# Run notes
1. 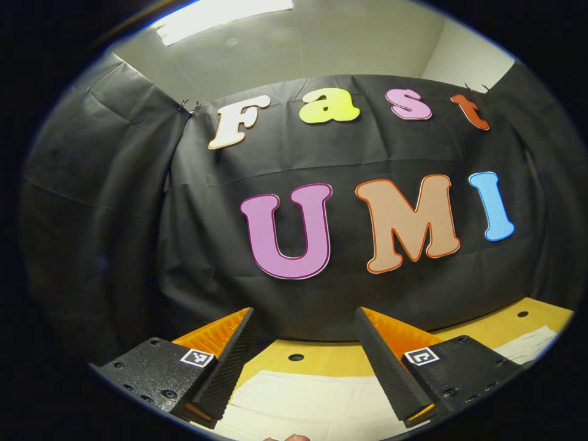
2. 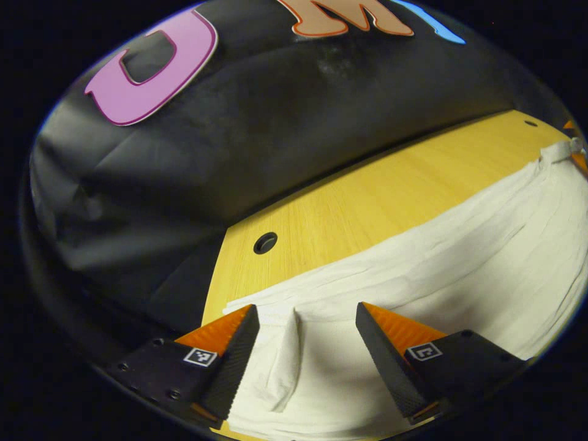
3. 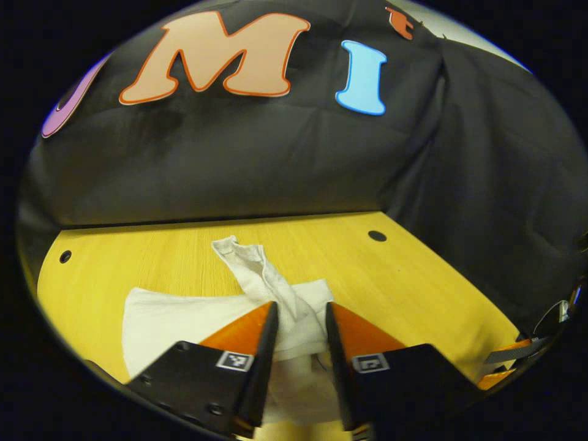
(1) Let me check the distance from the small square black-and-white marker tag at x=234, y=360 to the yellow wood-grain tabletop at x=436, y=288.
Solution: About 42.5 cm
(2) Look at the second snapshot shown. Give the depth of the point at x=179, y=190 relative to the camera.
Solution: About 36.2 cm
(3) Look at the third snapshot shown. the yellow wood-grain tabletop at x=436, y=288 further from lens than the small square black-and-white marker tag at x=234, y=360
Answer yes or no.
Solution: Yes
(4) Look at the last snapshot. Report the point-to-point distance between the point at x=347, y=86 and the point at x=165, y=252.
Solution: About 57.3 cm
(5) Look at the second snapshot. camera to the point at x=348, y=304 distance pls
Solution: About 17.7 cm
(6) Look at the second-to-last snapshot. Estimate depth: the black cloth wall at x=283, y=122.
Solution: About 30.8 cm
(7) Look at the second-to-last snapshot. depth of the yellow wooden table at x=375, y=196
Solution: About 29.3 cm
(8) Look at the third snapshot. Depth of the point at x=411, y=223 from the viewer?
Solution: About 66.0 cm
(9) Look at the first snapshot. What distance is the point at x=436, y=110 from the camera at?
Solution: About 51.0 cm
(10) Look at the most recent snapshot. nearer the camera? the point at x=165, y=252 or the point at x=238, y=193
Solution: The point at x=165, y=252
